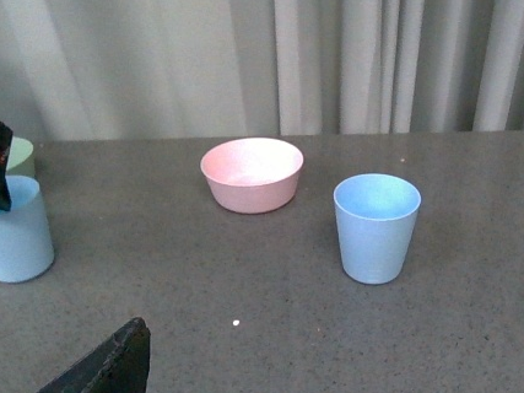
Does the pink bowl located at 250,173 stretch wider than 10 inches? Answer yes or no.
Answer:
No
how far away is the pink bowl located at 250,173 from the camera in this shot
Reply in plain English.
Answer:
The camera sees the pink bowl located at 250,173 at a depth of 0.629 metres.
